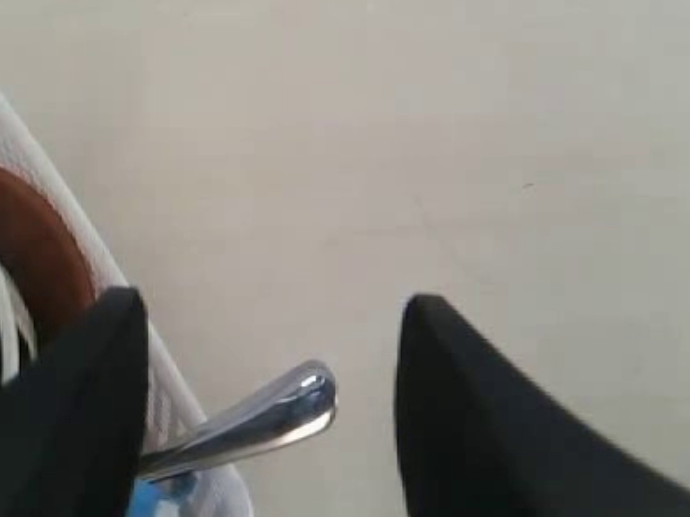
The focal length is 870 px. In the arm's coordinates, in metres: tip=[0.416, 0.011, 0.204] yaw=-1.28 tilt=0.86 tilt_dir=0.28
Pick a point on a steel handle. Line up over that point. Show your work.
Steel handle: pixel (255, 420)
Spot straight below the gripper: (240, 491)
Offset right in the image ~ 0.003 m
Offset up in the image ~ 0.013 m
Image right, in the arm's axes = (cos(yaw), sin(yaw)) = (cos(-1.28), sin(-1.28)) = (0.287, -0.958)
Image up, in the arm's axes = (-sin(yaw), cos(yaw)) = (0.958, 0.287)
Move = offset right * image right + offset up * image up = 0.003 * (0.287, -0.958) + 0.013 * (0.958, 0.287) = (0.013, 0.001) m
Target = tip + move = (0.416, 0.011) + (0.013, 0.001) = (0.429, 0.012) m
Distance to move = sqrt(0.013**2 + 0.001**2) = 0.013 m
Lined up before moving (within 0.02 m)? 0.013 < 0.02, so yes
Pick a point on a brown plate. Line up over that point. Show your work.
Brown plate: pixel (16, 242)
Spot straight below the gripper: (240, 491)
Offset right in the image ~ -0.076 m
Offset up in the image ~ 0.079 m
Image right, in the arm's axes = (cos(yaw), sin(yaw)) = (cos(-1.28), sin(-1.28)) = (0.287, -0.958)
Image up, in the arm's axes = (-sin(yaw), cos(yaw)) = (0.958, 0.287)
Move = offset right * image right + offset up * image up = -0.076 * (0.287, -0.958) + 0.079 * (0.958, 0.287) = (0.054, 0.095) m
Target = tip + move = (0.416, 0.011) + (0.054, 0.095) = (0.470, 0.106) m
Distance to move = sqrt(0.054**2 + 0.095**2) = 0.109 m
Lined up before moving (within 0.02 m)? 0.109 >= 0.02, so no
